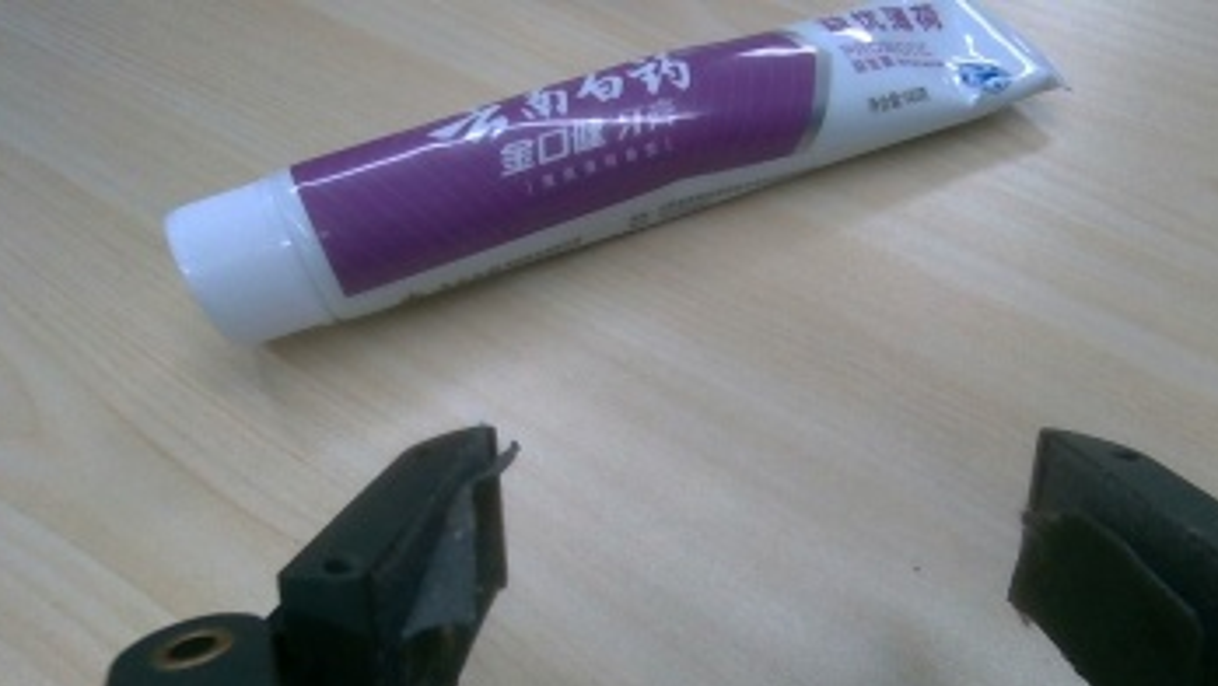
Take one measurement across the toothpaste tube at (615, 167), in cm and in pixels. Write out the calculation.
Actual size: about 3.2 cm
Edges: (586, 73), (635, 230)
Apparent size = sqrt((635 - 586)^2 + (230 - 73)^2) = 164 px
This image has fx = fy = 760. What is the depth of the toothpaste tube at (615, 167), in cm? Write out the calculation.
Depth = focal length * actual size / apparent size = 760 * 3.2 / 164 = 14.8 cm
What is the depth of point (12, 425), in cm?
14.9
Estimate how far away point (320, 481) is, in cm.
14.4
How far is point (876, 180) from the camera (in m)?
0.183
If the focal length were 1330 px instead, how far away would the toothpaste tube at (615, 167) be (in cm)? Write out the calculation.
Depth = focal length * actual size / apparent size = 1330 * 3.2 / 164 = 26.0 cm
